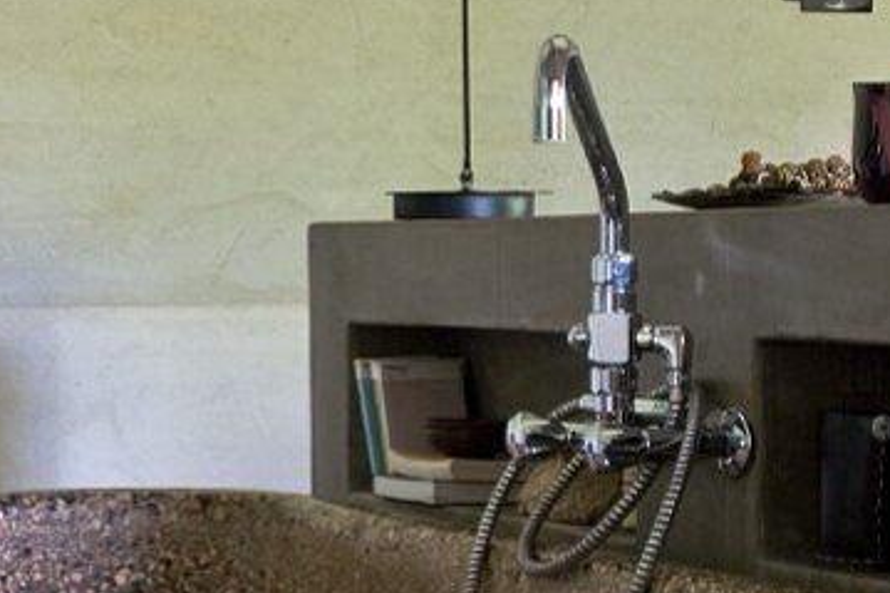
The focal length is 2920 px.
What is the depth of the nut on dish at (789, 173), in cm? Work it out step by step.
Edges: (734, 171), (853, 175)
Physical size ≈ 13.1 cm
Size in the image = √((853 − 734)² + (175 − 171)²) = 119 px
Distance from the camera = focal length × physical size ÷ size in the image = 2920 × 13.1 ÷ 119 = 321.4 cm
